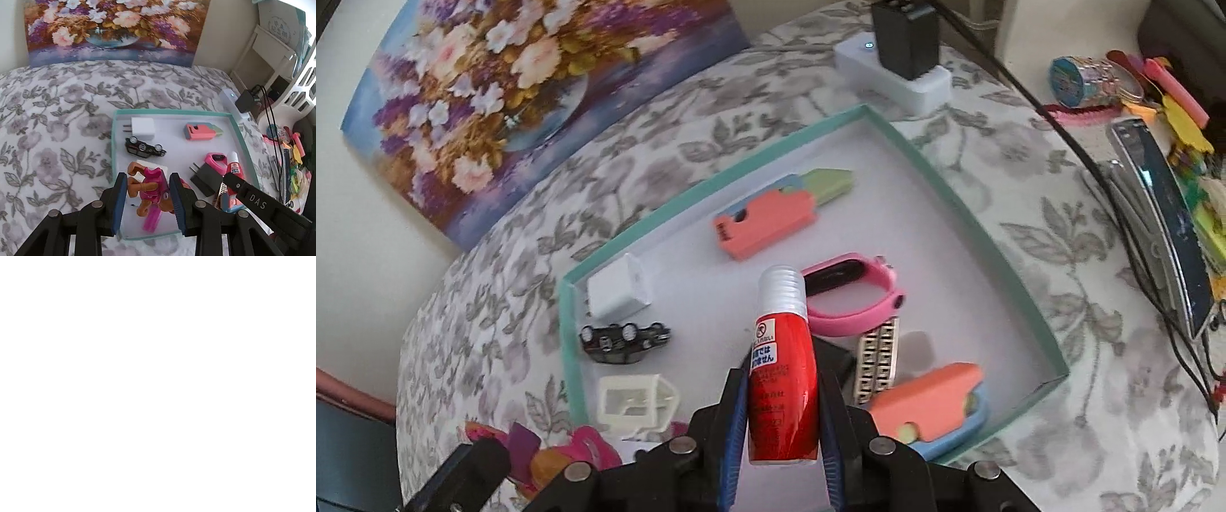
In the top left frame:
the bedspread @ <28, 130> ↔ the painting @ <109, 18> distance (meters) = 0.373
viewer distance to the spot at pixel <71, 196> (meters) = 0.192
additional distance the spot at pixel <183, 41> beyond the painting @ <109, 18> (meters) = 0.093
d(the spot at pixel <221, 199>, the spot at pixel <70, 106>) (meters) = 0.367
the bedspread @ <28, 130> distance from viewpoint (meters) = 0.230
depth to the spot at pixel <191, 34> (meters) = 0.402
